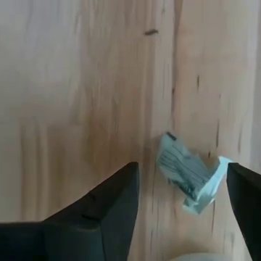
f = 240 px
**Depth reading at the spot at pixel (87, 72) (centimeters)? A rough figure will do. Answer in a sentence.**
The range from the camera to the spot at pixel (87, 72) is 11 centimeters.

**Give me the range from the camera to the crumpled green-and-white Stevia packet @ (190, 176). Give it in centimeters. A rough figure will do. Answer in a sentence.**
The photo places the crumpled green-and-white Stevia packet @ (190, 176) at a depth of 11 centimeters.

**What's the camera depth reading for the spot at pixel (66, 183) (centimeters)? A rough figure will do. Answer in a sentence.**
Looking through the camera, the spot at pixel (66, 183) is about 12 centimeters away.

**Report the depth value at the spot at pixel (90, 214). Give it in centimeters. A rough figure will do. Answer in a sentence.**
Along the camera's viewing axis, the spot at pixel (90, 214) is 6 centimeters out.

